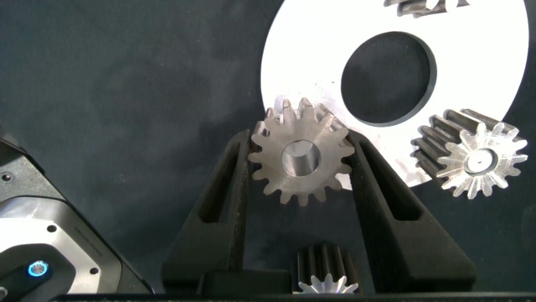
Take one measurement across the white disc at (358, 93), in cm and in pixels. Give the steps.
Physical size ≈ 13.4 cm
Endpoints: (262, 93), (516, 93)
Size in the image = 516 − 262 = 254 px
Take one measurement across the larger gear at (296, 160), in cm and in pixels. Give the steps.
Physical size ≈ 3.9 cm
Endpoints: (280, 191), (324, 107)
Size in the image = √((324 − 280)² + (191 − 107)²) = 95 px
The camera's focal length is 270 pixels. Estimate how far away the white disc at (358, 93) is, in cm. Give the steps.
Depth = focal length × physical size / size in the image = 270 × 13.4 / 254 = 14.2 cm
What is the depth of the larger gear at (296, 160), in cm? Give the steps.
Depth = focal length × physical size / size in the image = 270 × 3.9 / 95 = 11.1 cm
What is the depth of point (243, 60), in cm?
15.0
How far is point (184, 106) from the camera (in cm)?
16.2
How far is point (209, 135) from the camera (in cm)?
16.9
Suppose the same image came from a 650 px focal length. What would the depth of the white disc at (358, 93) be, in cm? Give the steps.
Depth = focal length × physical size / size in the image = 650 × 13.4 / 254 = 34.3 cm
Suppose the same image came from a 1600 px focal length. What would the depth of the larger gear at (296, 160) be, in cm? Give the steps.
Depth = focal length × physical size / size in the image = 1600 × 3.9 / 95 = 65.7 cm
